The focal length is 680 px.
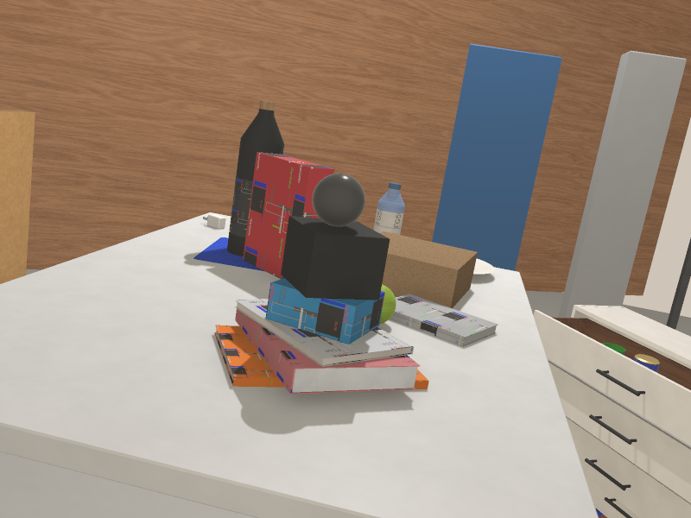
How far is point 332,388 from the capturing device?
0.78m

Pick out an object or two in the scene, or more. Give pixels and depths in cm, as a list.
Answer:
- book (441, 320): 111.1 cm
- box (274, 205): 126.7 cm

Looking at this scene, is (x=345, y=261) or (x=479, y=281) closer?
(x=345, y=261)

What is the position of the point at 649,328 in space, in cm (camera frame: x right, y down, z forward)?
(96.0, 22.0, 215.5)

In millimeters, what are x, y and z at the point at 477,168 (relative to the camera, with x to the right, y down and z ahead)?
(487, -334, 2519)

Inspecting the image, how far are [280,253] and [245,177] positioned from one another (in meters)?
0.19

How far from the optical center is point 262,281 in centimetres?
122.9

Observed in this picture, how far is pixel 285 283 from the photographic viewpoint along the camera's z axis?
33.89 inches

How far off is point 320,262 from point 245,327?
17.7 centimetres

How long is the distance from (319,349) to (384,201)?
2.899ft

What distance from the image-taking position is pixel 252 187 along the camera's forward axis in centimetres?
131.7

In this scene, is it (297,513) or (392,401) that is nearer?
(297,513)

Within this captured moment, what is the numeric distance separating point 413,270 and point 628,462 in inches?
42.54

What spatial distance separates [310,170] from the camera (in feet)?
3.90

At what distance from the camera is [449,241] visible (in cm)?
258.9

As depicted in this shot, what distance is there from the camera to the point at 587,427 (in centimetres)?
200.3

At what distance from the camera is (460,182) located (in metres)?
2.54

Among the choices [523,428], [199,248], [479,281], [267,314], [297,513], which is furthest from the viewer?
[479,281]
